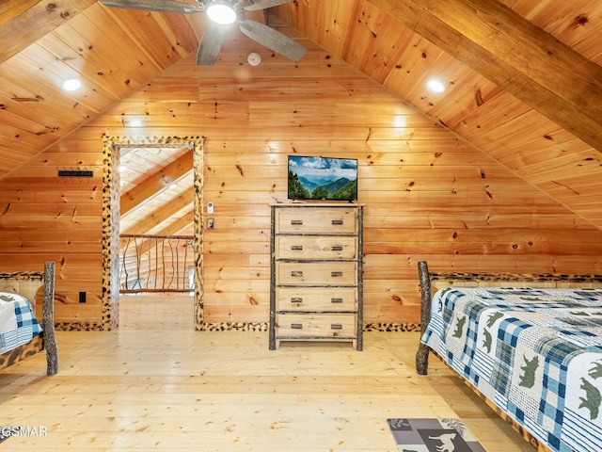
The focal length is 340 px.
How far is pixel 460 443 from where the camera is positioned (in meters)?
1.69

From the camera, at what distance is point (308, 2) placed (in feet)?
9.89

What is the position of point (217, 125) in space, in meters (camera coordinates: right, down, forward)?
(-0.87, -1.05, 3.54)

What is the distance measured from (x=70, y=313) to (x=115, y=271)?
0.60 meters

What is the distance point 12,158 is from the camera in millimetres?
3342

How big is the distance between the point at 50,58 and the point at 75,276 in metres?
2.07

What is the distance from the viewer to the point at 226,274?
3.53m

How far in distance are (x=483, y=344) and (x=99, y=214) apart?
11.8ft

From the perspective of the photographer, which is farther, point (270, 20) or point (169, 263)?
point (169, 263)

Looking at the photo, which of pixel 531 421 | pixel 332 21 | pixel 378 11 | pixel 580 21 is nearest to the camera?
pixel 531 421

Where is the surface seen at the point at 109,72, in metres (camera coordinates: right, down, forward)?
(-1.75, -1.40, 3.10)

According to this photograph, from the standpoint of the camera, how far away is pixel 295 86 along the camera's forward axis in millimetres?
3553

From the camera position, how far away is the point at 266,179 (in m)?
3.53

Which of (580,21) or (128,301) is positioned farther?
(128,301)

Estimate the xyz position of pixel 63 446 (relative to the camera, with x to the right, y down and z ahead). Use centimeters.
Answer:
(-117, 108, 166)

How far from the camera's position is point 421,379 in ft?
7.93

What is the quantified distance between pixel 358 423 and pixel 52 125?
3667 mm

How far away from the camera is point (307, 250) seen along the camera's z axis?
296 centimetres

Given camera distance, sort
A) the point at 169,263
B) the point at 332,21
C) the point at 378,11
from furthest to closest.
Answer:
1. the point at 169,263
2. the point at 332,21
3. the point at 378,11

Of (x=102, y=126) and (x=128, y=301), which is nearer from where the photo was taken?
(x=102, y=126)

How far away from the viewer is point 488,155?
3.48 meters

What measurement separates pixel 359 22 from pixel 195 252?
8.70 feet

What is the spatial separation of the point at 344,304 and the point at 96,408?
1896 mm
